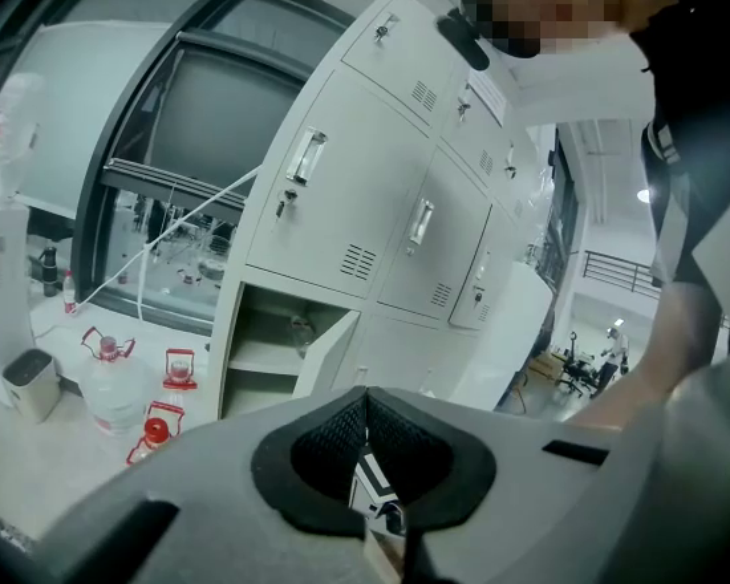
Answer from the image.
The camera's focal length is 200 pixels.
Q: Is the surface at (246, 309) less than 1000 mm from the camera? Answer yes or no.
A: yes
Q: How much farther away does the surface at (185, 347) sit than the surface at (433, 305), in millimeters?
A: 179 mm
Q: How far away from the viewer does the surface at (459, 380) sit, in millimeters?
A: 810 mm
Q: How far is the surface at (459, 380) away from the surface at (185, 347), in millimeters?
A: 1292 mm
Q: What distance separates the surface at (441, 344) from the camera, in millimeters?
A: 649 mm
